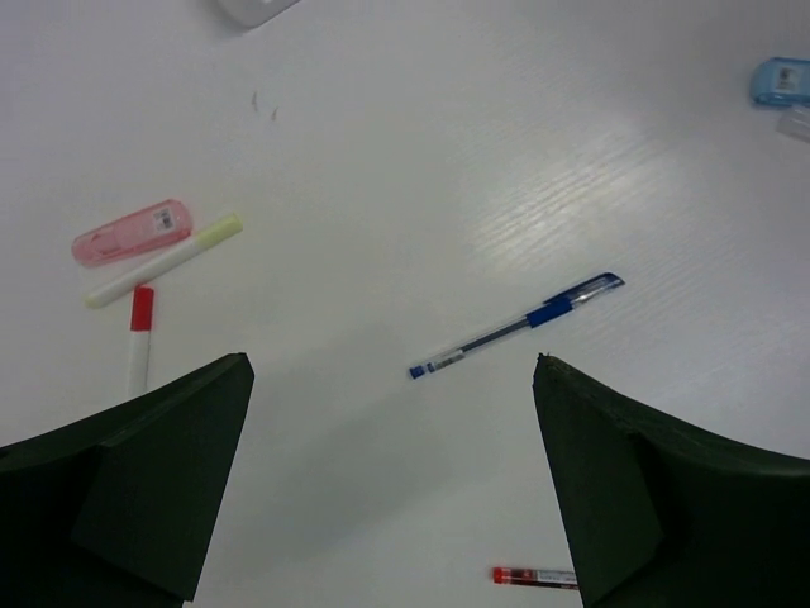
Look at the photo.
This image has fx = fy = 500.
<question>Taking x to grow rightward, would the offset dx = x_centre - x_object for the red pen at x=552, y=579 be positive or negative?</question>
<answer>negative</answer>
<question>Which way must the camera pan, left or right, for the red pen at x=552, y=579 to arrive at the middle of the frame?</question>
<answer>right</answer>
